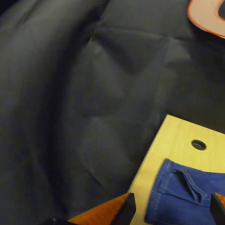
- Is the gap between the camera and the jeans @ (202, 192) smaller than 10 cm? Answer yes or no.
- no
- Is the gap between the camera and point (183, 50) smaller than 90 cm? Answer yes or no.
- yes
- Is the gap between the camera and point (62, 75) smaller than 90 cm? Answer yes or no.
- yes
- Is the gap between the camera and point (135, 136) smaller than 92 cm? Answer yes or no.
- yes
